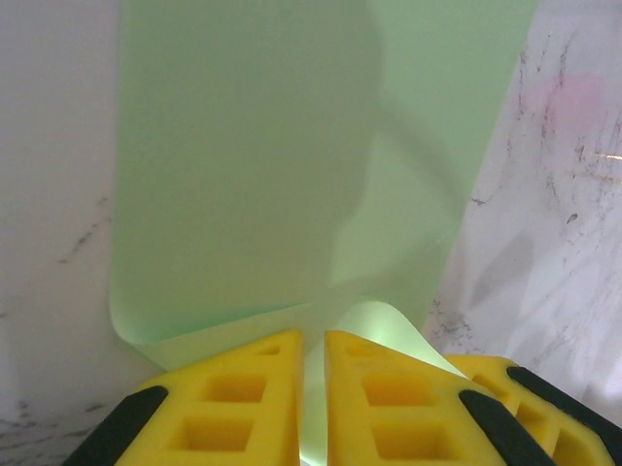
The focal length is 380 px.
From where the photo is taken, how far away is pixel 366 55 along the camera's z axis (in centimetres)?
7.7

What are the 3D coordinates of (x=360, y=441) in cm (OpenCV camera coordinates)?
(0.7, 2.8, 5.1)

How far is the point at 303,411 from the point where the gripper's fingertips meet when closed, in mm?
20

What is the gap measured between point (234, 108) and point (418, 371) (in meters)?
0.057

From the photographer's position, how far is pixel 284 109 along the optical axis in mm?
69

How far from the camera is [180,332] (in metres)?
0.070

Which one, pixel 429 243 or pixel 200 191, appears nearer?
pixel 200 191

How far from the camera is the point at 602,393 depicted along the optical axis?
54.7 centimetres

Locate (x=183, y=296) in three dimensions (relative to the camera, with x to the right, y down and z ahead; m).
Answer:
(-0.023, 0.012, 0.068)

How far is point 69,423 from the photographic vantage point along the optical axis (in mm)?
62

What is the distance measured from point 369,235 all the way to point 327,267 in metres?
0.015

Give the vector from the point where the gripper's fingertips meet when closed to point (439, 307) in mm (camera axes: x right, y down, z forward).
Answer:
(46, -2, 41)

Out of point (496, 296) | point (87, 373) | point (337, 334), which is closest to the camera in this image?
point (87, 373)

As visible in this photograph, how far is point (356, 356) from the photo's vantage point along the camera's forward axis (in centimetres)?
7.6

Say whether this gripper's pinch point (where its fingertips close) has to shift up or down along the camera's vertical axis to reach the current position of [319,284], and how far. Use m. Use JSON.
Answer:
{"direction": "up", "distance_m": 0.017}

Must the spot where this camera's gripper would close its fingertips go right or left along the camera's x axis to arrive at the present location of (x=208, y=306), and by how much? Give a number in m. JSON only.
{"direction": "left", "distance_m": 0.020}

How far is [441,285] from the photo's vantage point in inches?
5.20

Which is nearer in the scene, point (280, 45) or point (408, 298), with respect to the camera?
point (280, 45)

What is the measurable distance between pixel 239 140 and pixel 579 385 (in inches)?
22.34

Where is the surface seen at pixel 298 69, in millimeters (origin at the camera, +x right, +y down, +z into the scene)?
(-2, -29, 68)

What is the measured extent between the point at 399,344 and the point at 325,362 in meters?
0.033

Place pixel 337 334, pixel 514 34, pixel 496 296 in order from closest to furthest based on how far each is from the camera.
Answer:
1. pixel 337 334
2. pixel 514 34
3. pixel 496 296

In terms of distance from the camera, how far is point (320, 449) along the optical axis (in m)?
0.108

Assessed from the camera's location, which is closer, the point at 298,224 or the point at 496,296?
the point at 298,224

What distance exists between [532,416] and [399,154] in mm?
82

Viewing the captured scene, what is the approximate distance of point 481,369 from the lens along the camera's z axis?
0.364ft

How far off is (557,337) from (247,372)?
30.1cm
